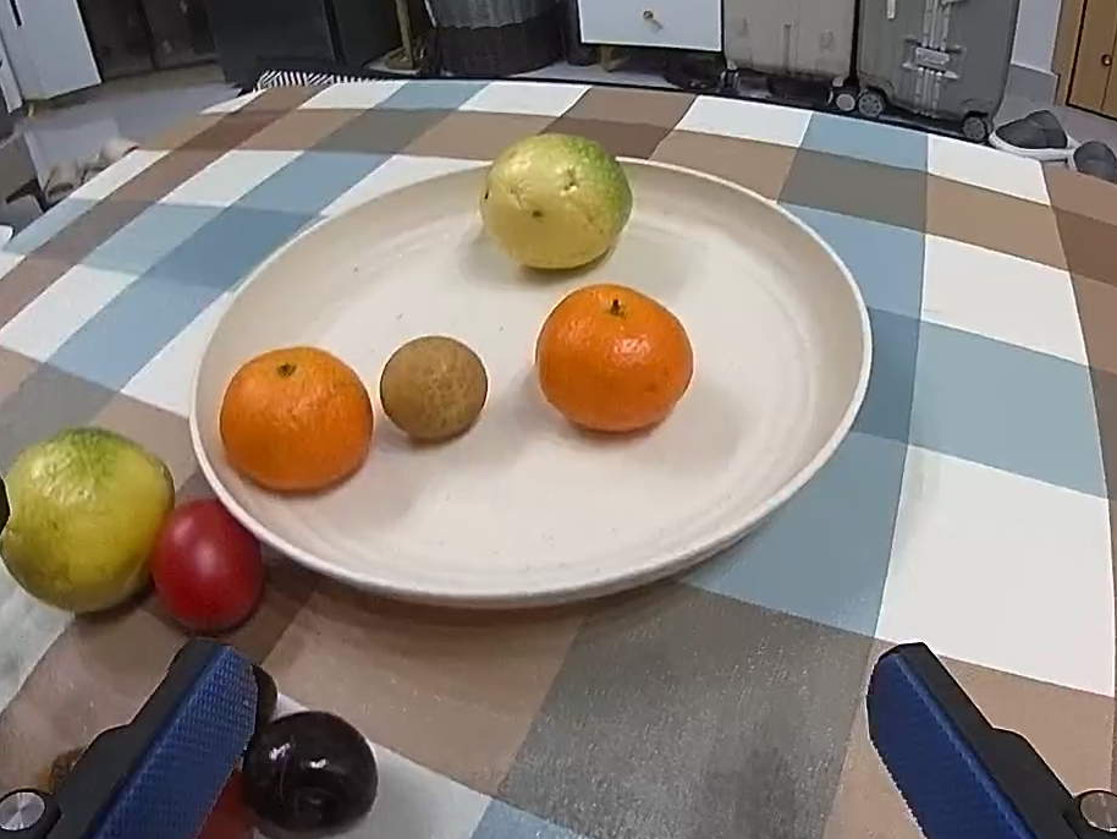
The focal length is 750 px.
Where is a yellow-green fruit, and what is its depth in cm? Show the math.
Location: (555, 202)
Endpoints: (481, 194), (631, 213)
Size in the image = sqrt((631 - 481)^2 + (213 - 194)^2) = 151 px
Actual size: about 5.6 cm
Depth = focal length * actual size / size in the image = 750 * 5.6 / 151 = 27.8 cm
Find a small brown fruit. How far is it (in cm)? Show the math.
Location: (433, 389)
Endpoints: (396, 427), (472, 351)
Size in the image = sqrt((472 - 396)^2 + (427 - 351)^2) = 107 px
Actual size: about 3.2 cm
Depth = focal length * actual size / size in the image = 750 * 3.2 / 107 = 22.4 cm
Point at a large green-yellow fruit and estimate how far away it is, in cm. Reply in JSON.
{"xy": [84, 502], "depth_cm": 16.6}
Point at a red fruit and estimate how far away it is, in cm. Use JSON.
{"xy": [207, 563], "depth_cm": 17.5}
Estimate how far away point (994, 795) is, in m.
0.069
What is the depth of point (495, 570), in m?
0.193
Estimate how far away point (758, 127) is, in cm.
39.9
